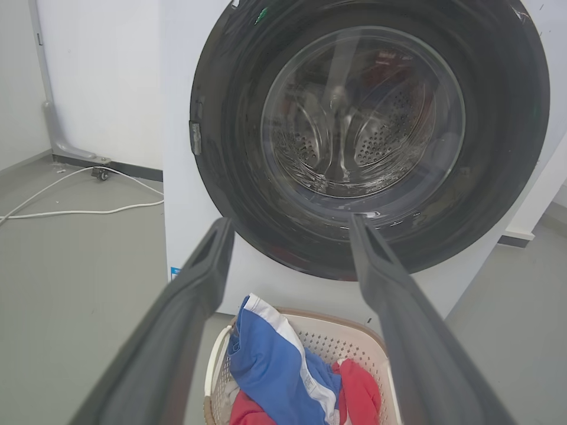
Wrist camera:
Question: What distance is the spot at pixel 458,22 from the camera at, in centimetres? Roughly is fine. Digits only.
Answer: 31

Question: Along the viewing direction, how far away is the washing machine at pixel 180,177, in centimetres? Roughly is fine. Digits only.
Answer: 50

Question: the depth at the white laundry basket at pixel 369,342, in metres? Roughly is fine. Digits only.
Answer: 0.55

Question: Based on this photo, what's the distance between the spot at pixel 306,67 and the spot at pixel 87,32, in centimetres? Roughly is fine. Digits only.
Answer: 93

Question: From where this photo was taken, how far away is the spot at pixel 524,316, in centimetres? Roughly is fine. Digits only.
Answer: 83

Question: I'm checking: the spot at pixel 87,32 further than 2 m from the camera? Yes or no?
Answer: No.

